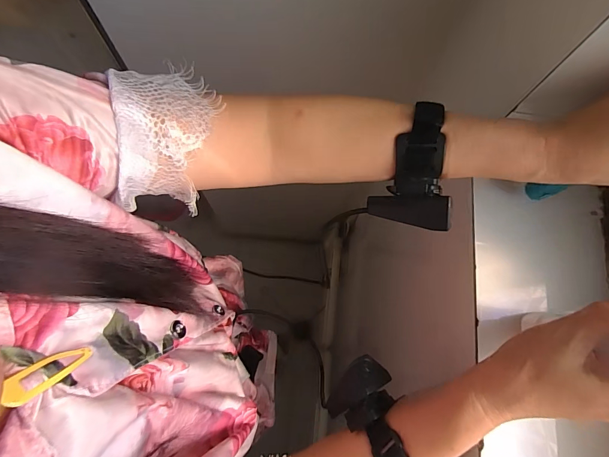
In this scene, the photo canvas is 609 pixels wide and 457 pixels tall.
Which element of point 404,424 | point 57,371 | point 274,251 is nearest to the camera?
point 57,371

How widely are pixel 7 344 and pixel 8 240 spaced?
49mm

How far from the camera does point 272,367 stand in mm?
551

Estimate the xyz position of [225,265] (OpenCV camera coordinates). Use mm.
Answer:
(-127, 59, 564)

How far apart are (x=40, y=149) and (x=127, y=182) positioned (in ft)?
0.160

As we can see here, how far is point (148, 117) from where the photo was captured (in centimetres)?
22.3

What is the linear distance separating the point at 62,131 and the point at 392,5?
1.987ft

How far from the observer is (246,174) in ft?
0.963

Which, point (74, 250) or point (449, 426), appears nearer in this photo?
point (74, 250)

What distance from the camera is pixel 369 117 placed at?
27.0 centimetres

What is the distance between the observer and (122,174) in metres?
0.218

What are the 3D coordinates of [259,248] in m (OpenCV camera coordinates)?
(-0.180, 0.079, 1.384)

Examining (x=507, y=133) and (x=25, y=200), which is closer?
(x=25, y=200)

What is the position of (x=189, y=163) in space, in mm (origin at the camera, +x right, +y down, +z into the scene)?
(-79, -45, 241)

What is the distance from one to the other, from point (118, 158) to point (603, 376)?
324 millimetres

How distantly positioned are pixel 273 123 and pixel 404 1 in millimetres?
492

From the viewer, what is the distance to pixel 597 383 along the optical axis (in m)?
0.210

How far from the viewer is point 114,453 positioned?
0.190 metres

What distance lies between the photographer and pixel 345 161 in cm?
28.7

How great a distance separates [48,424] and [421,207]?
0.916 feet

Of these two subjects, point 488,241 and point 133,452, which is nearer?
point 133,452

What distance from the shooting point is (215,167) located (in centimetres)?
26.3

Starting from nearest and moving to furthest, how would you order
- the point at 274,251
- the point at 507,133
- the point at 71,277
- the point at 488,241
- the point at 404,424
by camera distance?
1. the point at 71,277
2. the point at 507,133
3. the point at 404,424
4. the point at 488,241
5. the point at 274,251
